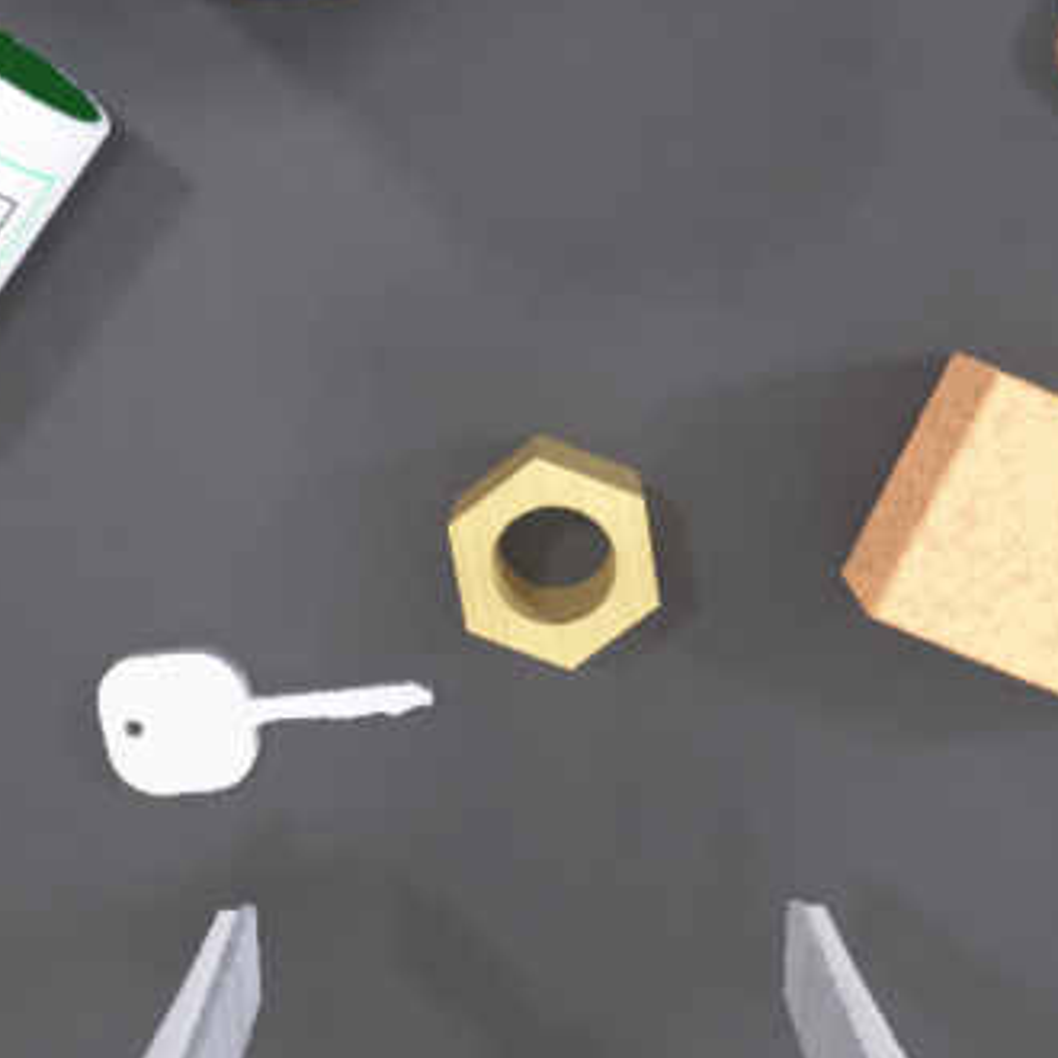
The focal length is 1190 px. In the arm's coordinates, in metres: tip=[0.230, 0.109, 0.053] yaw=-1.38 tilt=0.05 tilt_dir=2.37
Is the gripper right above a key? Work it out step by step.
Key: pixel (213, 716)
Where the gripper would land: (529, 814)
Error right in the picture ≈ -0.059 m
Error up in the picture ≈ 0.022 m
Picture right, in the arm's axes = (cos(yaw), sin(yaw)) = (cos(-1.38), sin(-1.38)) = (0.190, -0.982)
Picture up, in the arm's axes = (-sin(yaw), cos(yaw)) = (0.982, 0.190)
Move = error right × picture right + error up × picture up = -0.059 × (0.190, -0.982) + 0.022 × (0.982, 0.190) = (0.010, 0.062) m
New position = tip + move = (0.230, 0.109) + (0.010, 0.062) = (0.240, 0.171) m
Distance to move = √(0.010² + 0.062²) = 0.063 m
Lined up (within 0.02 m)? 0.063 ≥ 0.02, so no
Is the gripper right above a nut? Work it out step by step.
Nut: pixel (543, 607)
Where the gripper would land: (529, 814)
Error right in the picture ≈ 0.003 m
Error up in the picture ≈ 0.046 m
Picture right, in the arm's axes = (cos(yaw), sin(yaw)) = (cos(-1.38), sin(-1.38)) = (0.190, -0.982)
Picture up, in the arm's axes = (-sin(yaw), cos(yaw)) = (0.982, 0.190)
Move = error right × picture right + error up × picture up = 0.003 × (0.190, -0.982) + 0.046 × (0.982, 0.190) = (0.046, 0.006) m
New position = tip + move = (0.230, 0.109) + (0.046, 0.006) = (0.276, 0.115) m
Distance to move = √(0.046² + 0.006²) = 0.046 m
Lined up (within 0.02 m)? 0.046 ≥ 0.02, so no
